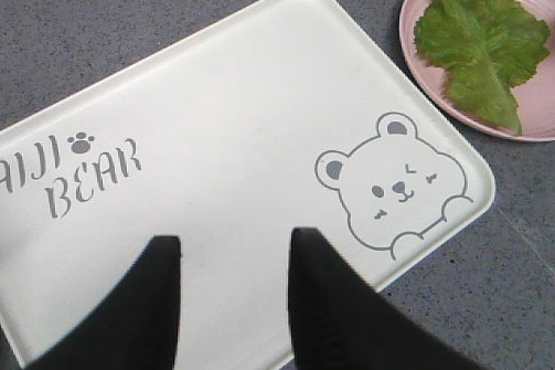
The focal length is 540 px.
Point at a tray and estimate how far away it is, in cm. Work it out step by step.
Location: (274, 123)
Edges: (3, 327), (435, 108)
Span in the image = sqrt((435 - 3)^2 + (327 - 108)^2) = 484 px
Actual span: about 37.3 cm
Distance = focal length * actual span / span in the image = 540 * 37.3 / 484 = 41.6 cm
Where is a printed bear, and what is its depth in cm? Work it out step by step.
Location: (396, 186)
Edges: (365, 141), (428, 230)
Span in the image = sqrt((428 - 365)^2 + (230 - 141)^2) = 109 px
Actual span: about 8.5 cm
Distance = focal length * actual span / span in the image = 540 * 8.5 / 109 = 42.1 cm
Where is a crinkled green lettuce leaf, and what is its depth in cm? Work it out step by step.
Location: (478, 32)
Edges: (419, 20), (531, 75)
Span in the image = sqrt((531 - 419)^2 + (75 - 20)^2) = 125 px
Actual span: about 10.9 cm
Distance = focal length * actual span / span in the image = 540 * 10.9 / 125 = 47.1 cm
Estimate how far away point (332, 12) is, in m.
0.510
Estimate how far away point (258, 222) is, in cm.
41.7
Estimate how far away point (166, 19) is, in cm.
50.1
